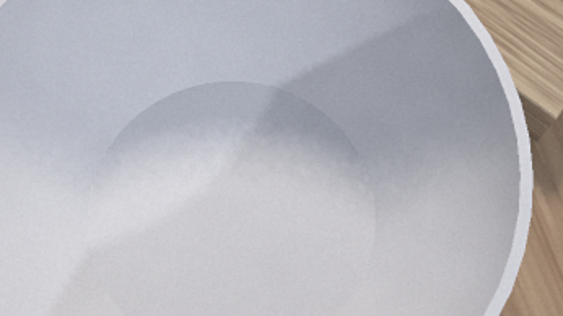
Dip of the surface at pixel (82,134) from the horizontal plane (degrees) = 46
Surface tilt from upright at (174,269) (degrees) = 90
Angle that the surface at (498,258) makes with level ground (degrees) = 80
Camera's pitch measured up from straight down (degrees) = 20
